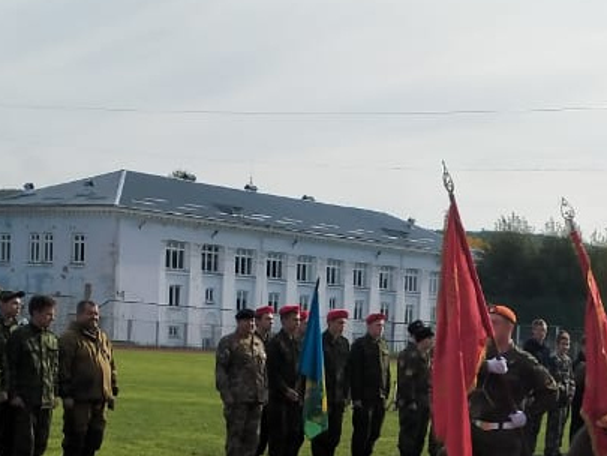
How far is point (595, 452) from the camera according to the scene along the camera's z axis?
14.4m

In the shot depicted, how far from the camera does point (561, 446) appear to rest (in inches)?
944

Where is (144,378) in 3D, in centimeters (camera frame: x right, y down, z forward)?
(-400, 381, 4103)

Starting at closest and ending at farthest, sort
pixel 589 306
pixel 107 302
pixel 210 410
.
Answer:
pixel 589 306 → pixel 210 410 → pixel 107 302

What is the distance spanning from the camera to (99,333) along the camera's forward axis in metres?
16.8

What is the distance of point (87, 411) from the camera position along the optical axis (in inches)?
648

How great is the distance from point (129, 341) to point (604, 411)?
207 ft

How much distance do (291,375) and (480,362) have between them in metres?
6.30

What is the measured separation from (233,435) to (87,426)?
2.03m

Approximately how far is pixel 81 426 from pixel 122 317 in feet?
206

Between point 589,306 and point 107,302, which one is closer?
point 589,306

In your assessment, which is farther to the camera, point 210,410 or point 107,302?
point 107,302

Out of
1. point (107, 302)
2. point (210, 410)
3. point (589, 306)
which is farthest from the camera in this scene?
point (107, 302)

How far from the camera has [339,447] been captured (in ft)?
75.8

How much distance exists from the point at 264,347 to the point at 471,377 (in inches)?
256

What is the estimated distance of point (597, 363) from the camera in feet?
47.4

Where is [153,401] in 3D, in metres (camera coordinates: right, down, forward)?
(-2.85, 3.30, 30.96)

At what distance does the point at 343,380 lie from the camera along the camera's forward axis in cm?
1971

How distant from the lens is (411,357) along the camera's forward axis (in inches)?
794

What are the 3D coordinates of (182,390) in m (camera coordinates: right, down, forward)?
(-2.67, 3.59, 35.81)

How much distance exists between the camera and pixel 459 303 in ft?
41.9

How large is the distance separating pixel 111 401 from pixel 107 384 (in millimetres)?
245

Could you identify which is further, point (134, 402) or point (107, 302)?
point (107, 302)
